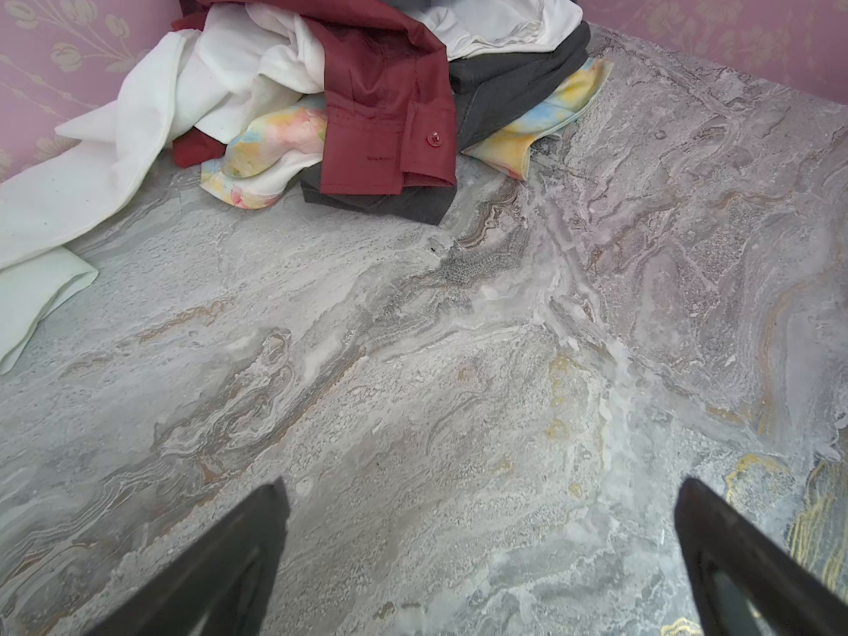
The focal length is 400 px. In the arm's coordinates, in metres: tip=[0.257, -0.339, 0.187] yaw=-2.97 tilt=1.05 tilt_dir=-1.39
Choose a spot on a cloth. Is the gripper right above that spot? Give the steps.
Cloth: at (499, 10)
Going straight down, the gripper lands at: (480, 537)
Error right in the image ≈ 0.020 m
Error up in the image ≈ 0.404 m
Image right, in the arm's axes = (cos(yaw), sin(yaw)) = (cos(-2.97), sin(-2.97)) = (-0.985, -0.171)
Image up, in the arm's axes = (-sin(yaw), cos(yaw)) = (0.171, -0.985)
Move = error right × image right + error up × image up = 0.020 × (-0.985, -0.171) + 0.404 × (0.171, -0.985) = (0.049, -0.401) m
Target = tip + move = (0.257, -0.339) + (0.049, -0.401) = (0.306, -0.740) m
Length of the move = √(0.049² + (-0.401)²) = 0.404 m
Lined up (within 0.02 m)? 0.404 ≥ 0.02, so no
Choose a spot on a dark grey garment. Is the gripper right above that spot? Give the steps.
Dark grey garment: at (499, 84)
Going straight down, the gripper lands at: (480, 537)
Error right in the image ≈ 0.018 m
Error up in the image ≈ 0.317 m
Image right, in the arm's axes = (cos(yaw), sin(yaw)) = (cos(-2.97), sin(-2.97)) = (-0.985, -0.171)
Image up, in the arm's axes = (-sin(yaw), cos(yaw)) = (0.171, -0.985)
Move = error right × image right + error up × image up = 0.018 × (-0.985, -0.171) + 0.317 × (0.171, -0.985) = (0.036, -0.315) m
Target = tip + move = (0.257, -0.339) + (0.036, -0.315) = (0.293, -0.654) m
Length of the move = √(0.036² + (-0.315)²) = 0.317 m
Lined up (within 0.02 m)? 0.317 ≥ 0.02, so no
